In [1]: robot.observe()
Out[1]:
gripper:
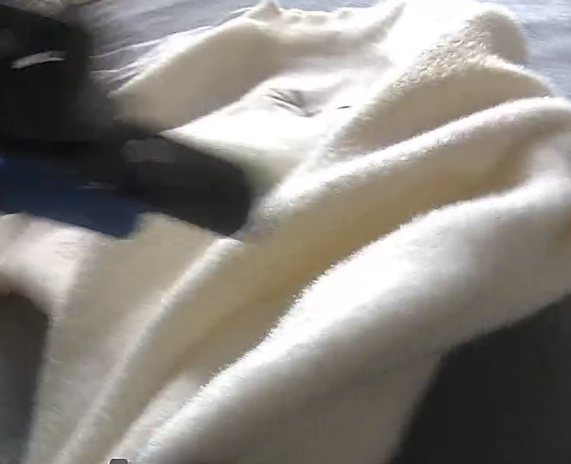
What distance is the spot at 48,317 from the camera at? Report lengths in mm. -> 301
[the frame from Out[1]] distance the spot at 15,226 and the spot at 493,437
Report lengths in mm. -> 337
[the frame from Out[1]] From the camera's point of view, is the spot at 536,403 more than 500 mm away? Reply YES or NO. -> NO.
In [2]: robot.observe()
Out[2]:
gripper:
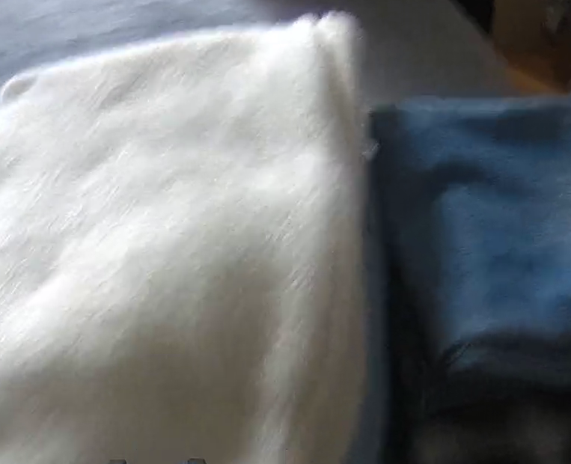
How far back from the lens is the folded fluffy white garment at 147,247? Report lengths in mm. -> 198
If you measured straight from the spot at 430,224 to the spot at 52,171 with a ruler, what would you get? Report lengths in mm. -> 187
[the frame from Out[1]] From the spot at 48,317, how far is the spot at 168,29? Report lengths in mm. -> 385
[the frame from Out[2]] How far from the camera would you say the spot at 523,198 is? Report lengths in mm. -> 281
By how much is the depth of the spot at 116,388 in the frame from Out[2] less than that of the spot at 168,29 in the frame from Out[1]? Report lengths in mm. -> 410
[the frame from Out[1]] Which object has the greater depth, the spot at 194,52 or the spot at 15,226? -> spot at 194,52
